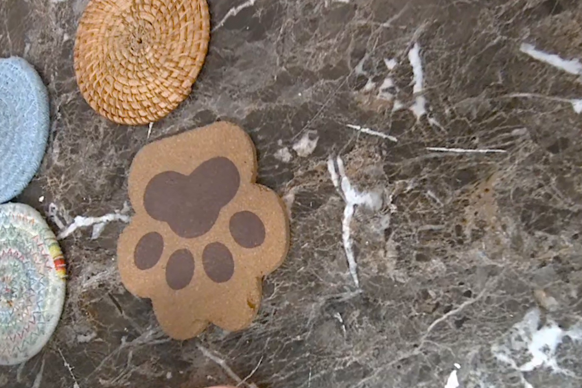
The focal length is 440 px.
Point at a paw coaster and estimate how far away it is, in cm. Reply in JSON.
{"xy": [205, 235], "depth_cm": 26.8}
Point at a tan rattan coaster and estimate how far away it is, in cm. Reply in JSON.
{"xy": [140, 43], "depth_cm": 29.2}
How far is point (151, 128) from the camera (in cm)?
29.2
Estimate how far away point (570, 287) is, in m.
0.214
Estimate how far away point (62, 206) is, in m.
0.311
